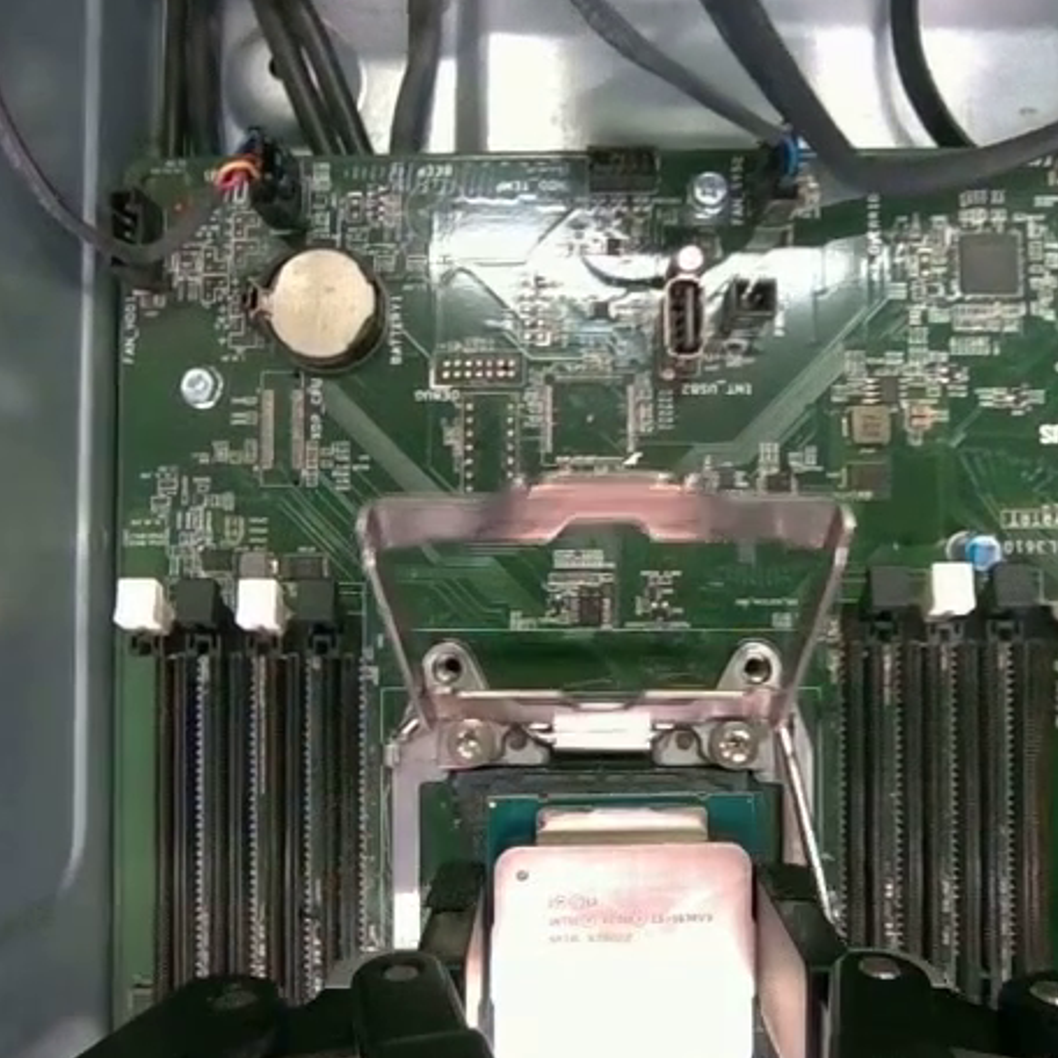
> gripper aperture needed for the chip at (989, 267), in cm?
1.1 cm
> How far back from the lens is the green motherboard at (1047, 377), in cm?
16.8 cm
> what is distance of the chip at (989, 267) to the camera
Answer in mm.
168 mm
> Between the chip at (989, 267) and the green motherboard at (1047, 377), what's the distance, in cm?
2.3 cm
